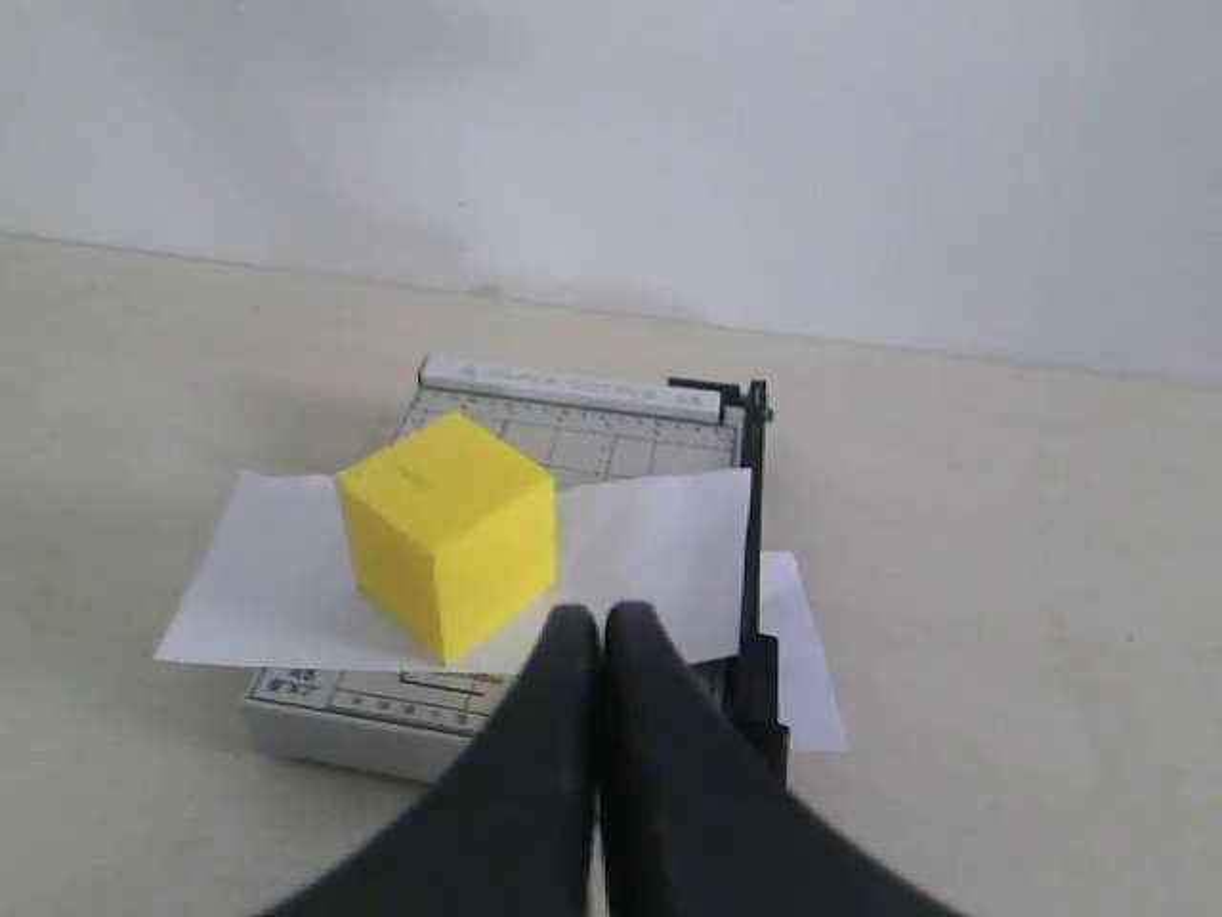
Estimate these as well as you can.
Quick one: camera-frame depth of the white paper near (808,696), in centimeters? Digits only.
40.6

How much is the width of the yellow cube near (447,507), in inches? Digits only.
3.5

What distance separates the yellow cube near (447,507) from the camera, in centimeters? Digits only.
35.2

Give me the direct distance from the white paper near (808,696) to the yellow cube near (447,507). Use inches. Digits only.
7.0

